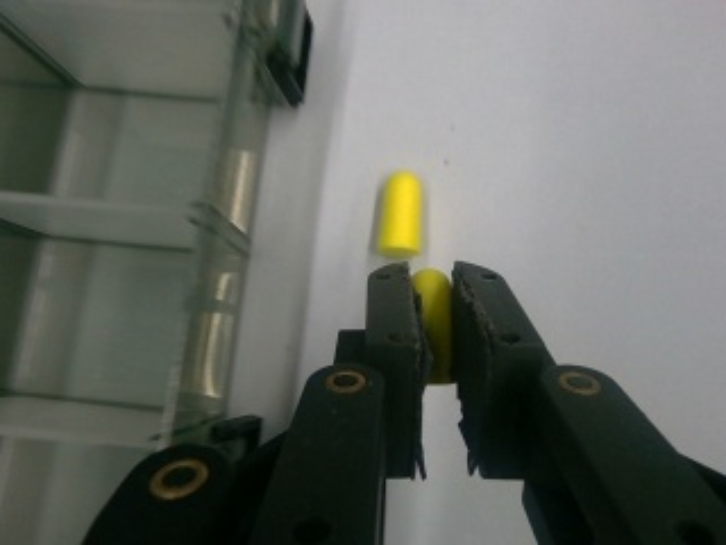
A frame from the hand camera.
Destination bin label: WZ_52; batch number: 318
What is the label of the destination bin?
The destination bin label is WZ_52.
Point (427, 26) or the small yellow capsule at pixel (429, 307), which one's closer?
the small yellow capsule at pixel (429, 307)
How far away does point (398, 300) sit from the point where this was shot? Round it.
8 cm
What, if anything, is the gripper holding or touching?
The gripper has a small yellow cylindrical object between its jaws.
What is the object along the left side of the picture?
It is a clear, transparent container divided into compartments.
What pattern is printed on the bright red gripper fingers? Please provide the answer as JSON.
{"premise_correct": false, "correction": "The gripper fingers are black, not bright red, and no printed pattern is visible on them."}
